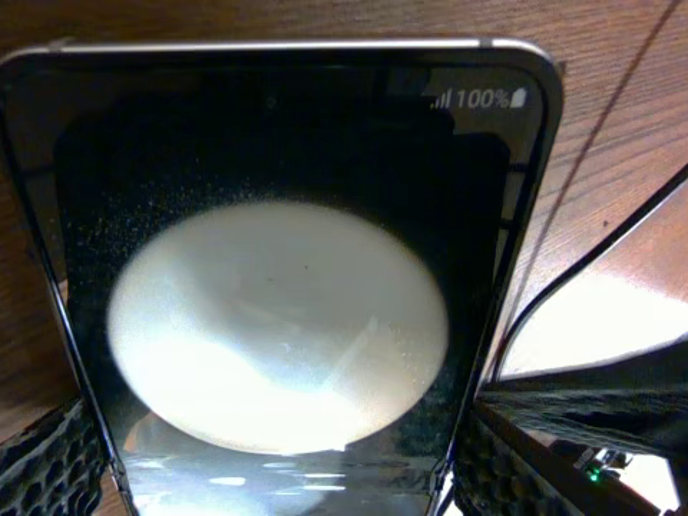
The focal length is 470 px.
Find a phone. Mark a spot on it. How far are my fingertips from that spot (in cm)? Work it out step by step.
Where the fingertips would meet: at (282, 423), depth ≈ 9.5 cm
Phone: at (275, 191), depth ≈ 6.7 cm
Ahead = object depth - fingertip depth = 6.7 - 9.5 = -2.8 cm
Right of the fingertips ≈ -0.1 cm
Down from the fingertips ≈ -4.3 cm
Distance = √(ahead² + right² + down²) = √((-2.8)² + (-0.1)² + (-4.3)²) = 5.1 cm
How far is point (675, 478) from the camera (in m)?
0.149
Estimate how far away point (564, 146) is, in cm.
17.6
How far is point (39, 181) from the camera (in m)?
0.066
